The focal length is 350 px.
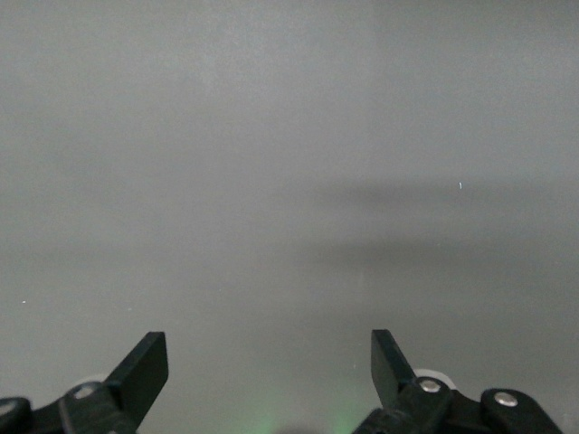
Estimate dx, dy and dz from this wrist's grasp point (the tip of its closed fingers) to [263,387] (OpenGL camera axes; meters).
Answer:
(-0.040, -0.230, -0.447)

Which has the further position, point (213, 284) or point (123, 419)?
point (213, 284)

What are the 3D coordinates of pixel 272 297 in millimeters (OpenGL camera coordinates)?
(-31, -120, -553)

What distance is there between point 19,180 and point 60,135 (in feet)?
0.34

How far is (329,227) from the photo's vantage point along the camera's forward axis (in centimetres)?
51.1

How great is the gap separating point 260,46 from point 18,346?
25.96 inches

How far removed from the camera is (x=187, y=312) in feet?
1.89

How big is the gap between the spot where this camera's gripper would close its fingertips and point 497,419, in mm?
98

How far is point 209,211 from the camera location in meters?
0.52

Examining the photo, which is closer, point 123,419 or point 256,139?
point 123,419

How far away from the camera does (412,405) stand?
0.10 m

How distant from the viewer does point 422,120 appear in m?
0.46

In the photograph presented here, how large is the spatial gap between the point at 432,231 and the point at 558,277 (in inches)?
7.93

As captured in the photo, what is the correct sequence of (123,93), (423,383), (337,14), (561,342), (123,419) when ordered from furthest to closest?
(561,342), (123,93), (337,14), (423,383), (123,419)

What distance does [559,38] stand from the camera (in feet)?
1.37

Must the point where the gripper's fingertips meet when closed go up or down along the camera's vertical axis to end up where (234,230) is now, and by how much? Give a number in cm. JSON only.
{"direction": "up", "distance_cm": 4.9}

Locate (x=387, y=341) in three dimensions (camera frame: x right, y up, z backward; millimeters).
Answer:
(37, -47, -135)

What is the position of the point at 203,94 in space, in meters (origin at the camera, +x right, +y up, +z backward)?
(-0.119, 0.169, -0.466)

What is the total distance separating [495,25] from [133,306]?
2.138ft

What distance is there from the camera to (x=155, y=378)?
13.9cm

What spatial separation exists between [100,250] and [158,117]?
9.17 inches

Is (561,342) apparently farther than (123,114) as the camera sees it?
Yes

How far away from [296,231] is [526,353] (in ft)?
1.37

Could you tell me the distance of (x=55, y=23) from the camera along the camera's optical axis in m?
0.45

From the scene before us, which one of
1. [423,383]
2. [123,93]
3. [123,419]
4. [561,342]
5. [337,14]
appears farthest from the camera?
[561,342]

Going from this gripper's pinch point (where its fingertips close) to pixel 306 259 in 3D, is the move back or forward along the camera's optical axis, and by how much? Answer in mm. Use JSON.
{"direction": "forward", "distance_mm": 365}

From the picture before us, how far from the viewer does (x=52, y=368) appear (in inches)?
24.93
